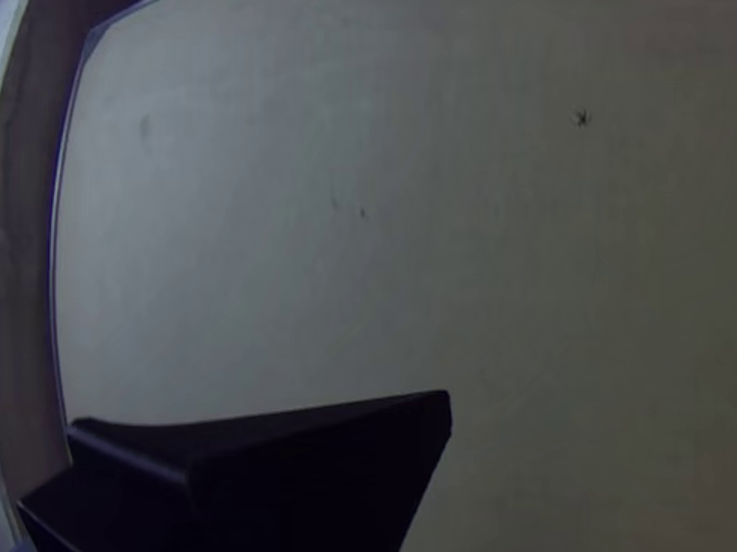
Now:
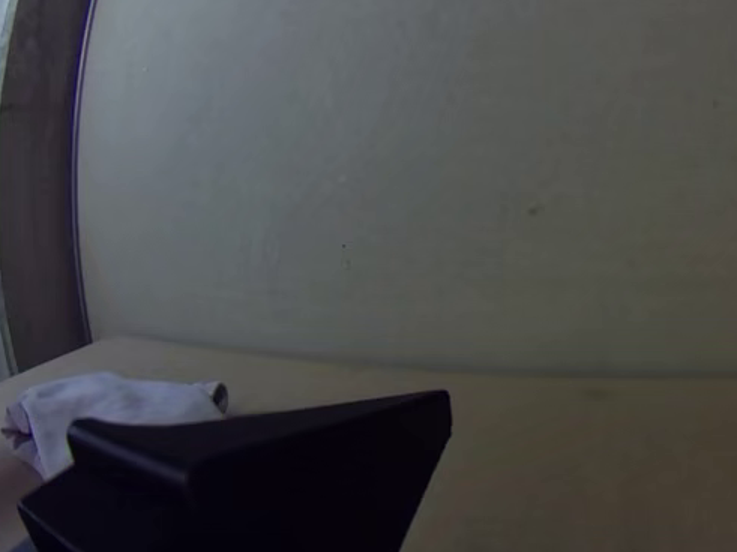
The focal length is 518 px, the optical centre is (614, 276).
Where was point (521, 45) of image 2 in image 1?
[476, 359]
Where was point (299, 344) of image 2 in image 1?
out of view
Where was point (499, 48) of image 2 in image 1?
[455, 361]
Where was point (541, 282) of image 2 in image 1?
out of view
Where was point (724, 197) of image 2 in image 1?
[663, 488]
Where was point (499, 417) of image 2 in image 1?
out of view
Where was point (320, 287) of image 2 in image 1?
hidden
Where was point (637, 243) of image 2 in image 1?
[589, 528]
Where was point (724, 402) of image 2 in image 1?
out of view
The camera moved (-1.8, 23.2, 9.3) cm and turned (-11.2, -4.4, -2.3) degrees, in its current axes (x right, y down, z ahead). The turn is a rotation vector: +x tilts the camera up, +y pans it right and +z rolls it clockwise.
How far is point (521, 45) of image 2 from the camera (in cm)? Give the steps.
Match in image 1: (476, 359)
Lens distortion: too large to triangulate
Depth ≈ 52.8 cm
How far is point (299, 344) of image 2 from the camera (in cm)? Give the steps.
Match in image 1: out of view, so can't triangulate
Depth ≈ 60.4 cm
